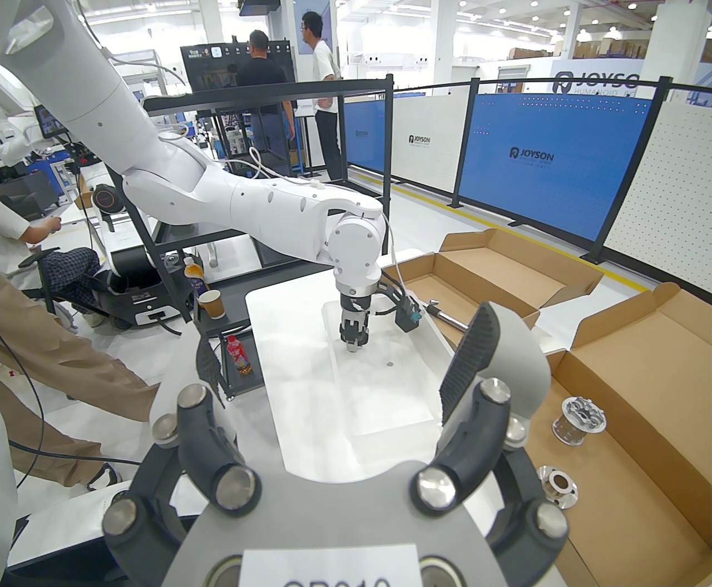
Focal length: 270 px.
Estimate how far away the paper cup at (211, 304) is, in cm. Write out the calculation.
Actual size ≈ 11.7 cm
Edge pixels: (208, 291), (214, 318)
Size in pixels = √((214 − 208)² + (318 − 291)²) = 28 px
Distance = focal length × actual size / size in pixels = 270 × 11.7 / 28 = 112.8 cm
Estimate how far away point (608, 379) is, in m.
0.38
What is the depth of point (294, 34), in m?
3.29
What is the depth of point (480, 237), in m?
0.79
